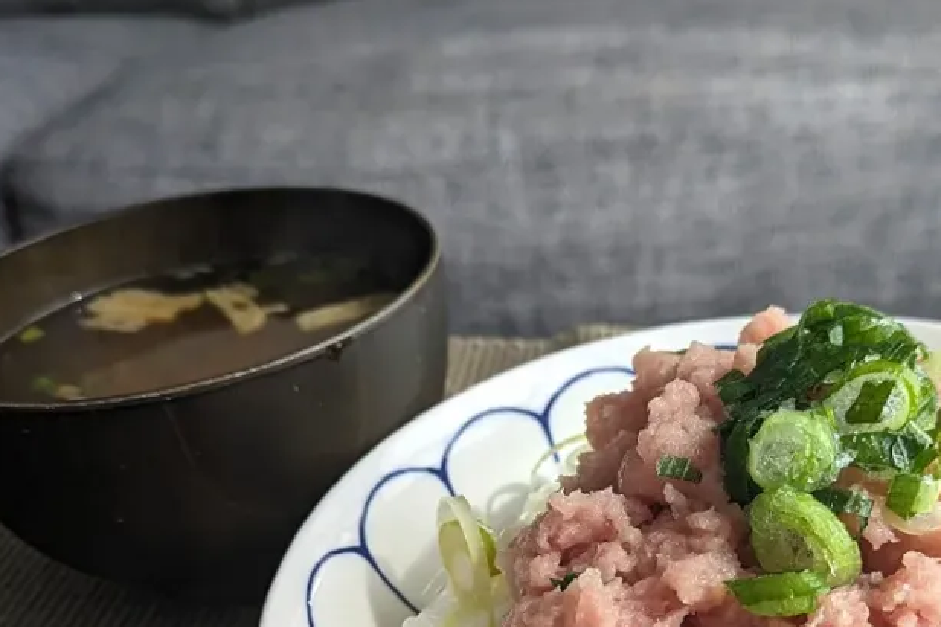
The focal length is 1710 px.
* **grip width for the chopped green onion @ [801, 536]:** 1.2 cm
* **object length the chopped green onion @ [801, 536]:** 1.9 cm
